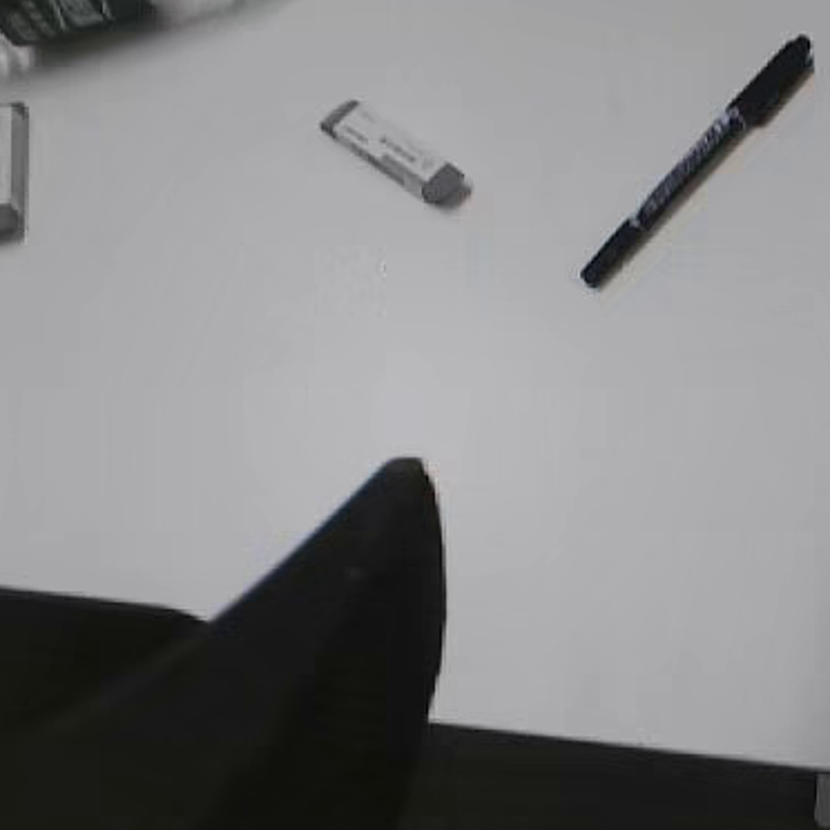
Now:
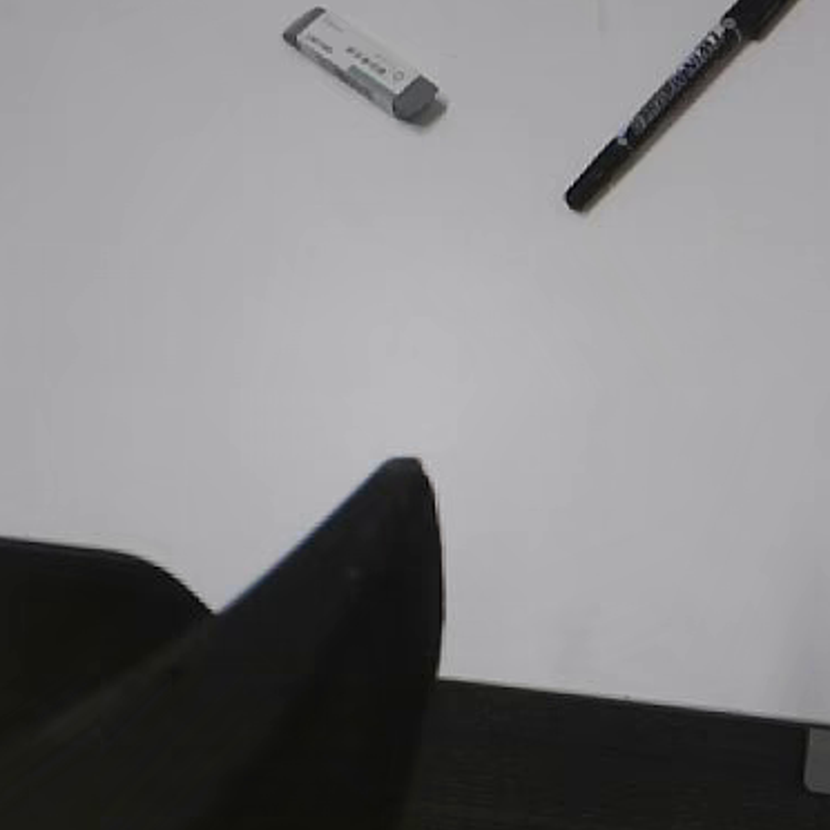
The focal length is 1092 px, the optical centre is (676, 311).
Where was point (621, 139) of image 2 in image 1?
[633, 221]
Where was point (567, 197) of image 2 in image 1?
[584, 274]
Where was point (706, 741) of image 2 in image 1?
[719, 788]
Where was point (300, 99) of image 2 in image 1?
[336, 185]
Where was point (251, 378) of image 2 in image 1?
[292, 446]
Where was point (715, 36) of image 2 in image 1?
[720, 125]
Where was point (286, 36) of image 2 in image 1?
[324, 126]
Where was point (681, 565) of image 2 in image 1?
[694, 620]
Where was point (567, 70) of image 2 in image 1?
[584, 155]
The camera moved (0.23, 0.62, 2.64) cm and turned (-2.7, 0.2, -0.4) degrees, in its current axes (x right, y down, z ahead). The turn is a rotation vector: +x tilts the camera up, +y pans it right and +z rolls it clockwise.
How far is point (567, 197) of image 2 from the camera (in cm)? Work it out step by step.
Same point in image 1: (584, 274)
Lens distortion: small
With the camera's turn undone = (584, 274) rotated by (2.7, -0.2, 0.4) degrees = (580, 222)
Shift in y = 222 - 197 = 25 px
Pixels from centre = 222 - 311 = -89 px
Depth = (focal length * move down - pixels from centre * move ahead) / shift = (1092 * 0.62 - (-89) * 2.64) / 25 = (677.04 - (-234.96)) / 25 = 912 / 25 = 36.5 cm
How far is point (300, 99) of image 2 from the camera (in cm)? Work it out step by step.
Same point in image 1: (336, 185)
Lens distortion: small
With the camera's turn undone = (336, 185) rotated by (2.7, -0.2, 0.4) degrees = (331, 130)
Shift in x = 331 - 300 = 31 px
Pixels from centre = 331 - 676 = -345 px
Depth = (focal length * move right - pixels from centre * move ahead) / shift = (1092 * 0.23 - (-345) * 2.64) / 31 = (251.16 - (-910.8)) / 31 = 1161.96 / 31 = 37.5 cm
